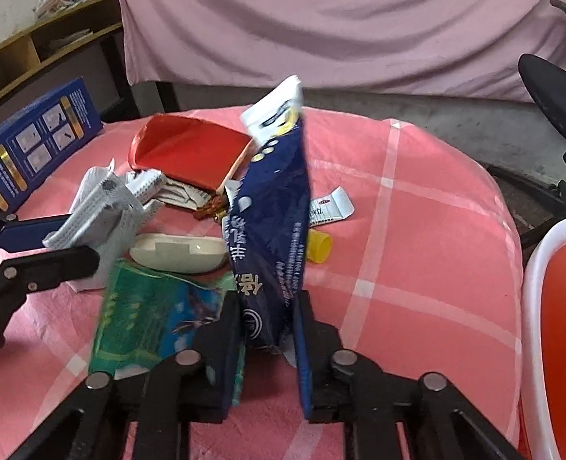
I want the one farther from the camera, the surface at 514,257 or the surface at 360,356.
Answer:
surface at 514,257
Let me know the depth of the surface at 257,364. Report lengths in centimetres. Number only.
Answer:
11.2
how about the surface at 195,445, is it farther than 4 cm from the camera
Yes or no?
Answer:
Yes
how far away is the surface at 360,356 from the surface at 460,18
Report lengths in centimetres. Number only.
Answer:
93.9
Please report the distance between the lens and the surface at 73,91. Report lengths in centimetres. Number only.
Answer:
23.7
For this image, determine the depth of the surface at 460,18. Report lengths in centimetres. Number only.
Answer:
56.7
